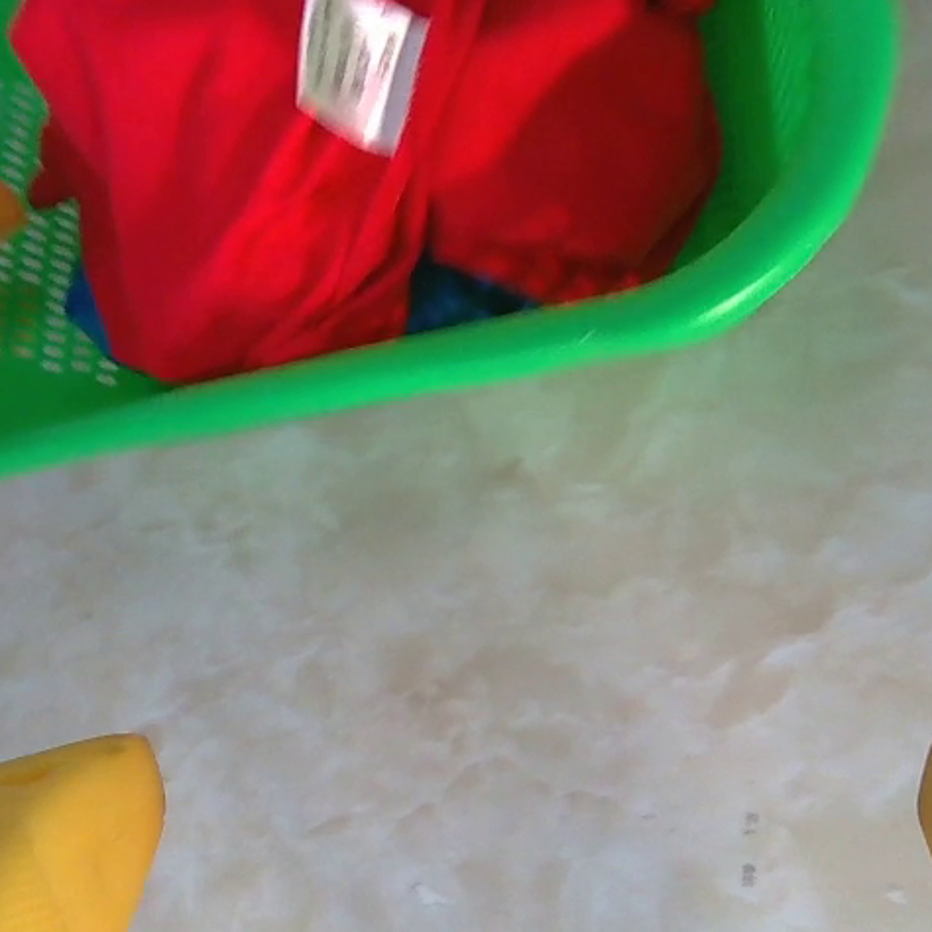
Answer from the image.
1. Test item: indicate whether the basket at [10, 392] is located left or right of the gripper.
Left
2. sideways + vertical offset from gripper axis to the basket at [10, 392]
Left: 21.7 cm, down: 3.2 cm
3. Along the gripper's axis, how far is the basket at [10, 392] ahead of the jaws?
About 23.3 cm
